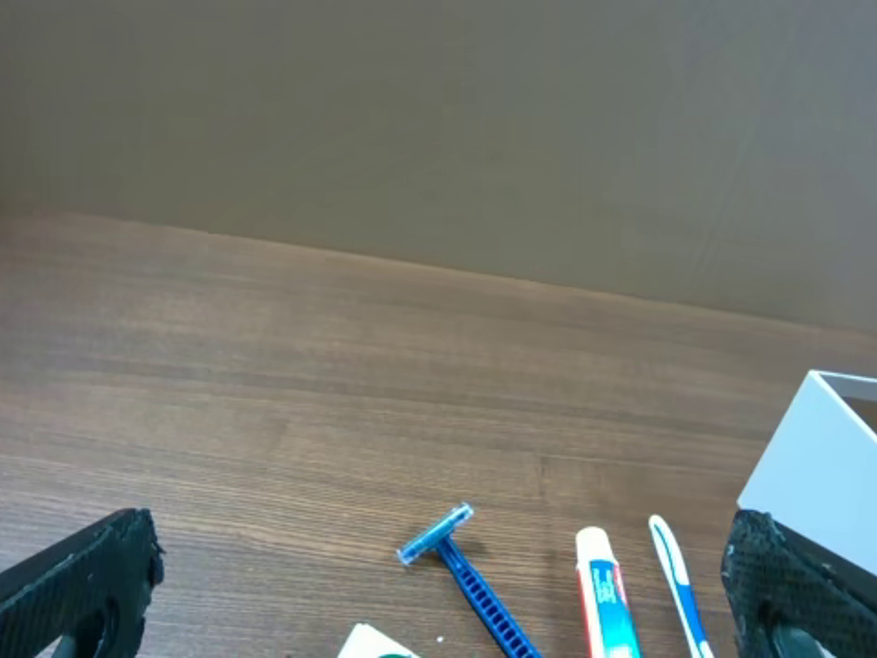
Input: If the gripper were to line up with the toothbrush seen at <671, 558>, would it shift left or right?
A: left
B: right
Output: B
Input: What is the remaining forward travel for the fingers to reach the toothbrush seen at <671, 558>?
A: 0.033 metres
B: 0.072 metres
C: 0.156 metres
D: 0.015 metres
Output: C
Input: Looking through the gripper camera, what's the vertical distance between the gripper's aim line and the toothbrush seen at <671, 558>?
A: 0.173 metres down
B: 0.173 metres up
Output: A
